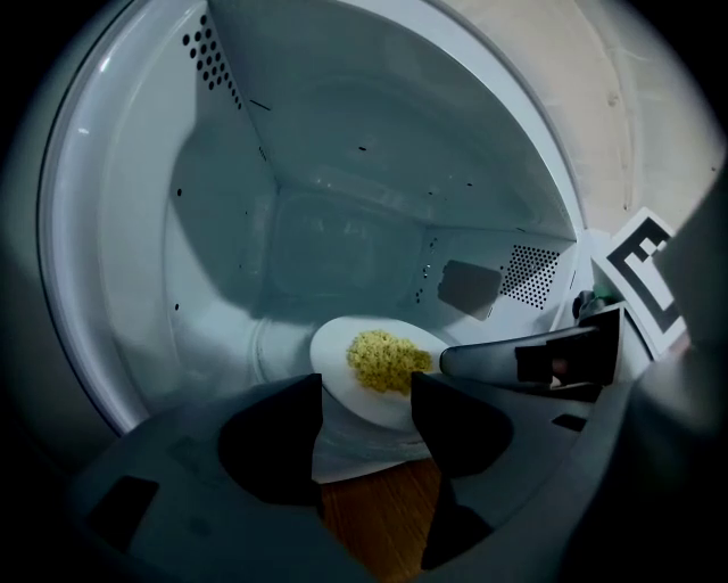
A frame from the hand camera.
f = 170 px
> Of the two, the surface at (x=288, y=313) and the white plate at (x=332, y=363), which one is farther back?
The surface at (x=288, y=313)
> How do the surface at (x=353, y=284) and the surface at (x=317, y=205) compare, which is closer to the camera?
The surface at (x=317, y=205)
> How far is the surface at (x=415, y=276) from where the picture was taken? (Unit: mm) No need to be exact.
346 mm
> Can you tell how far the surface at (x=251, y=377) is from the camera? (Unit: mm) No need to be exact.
102 mm
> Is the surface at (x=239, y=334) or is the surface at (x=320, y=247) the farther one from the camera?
The surface at (x=320, y=247)
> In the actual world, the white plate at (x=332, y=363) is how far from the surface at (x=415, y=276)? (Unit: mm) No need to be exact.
274 mm
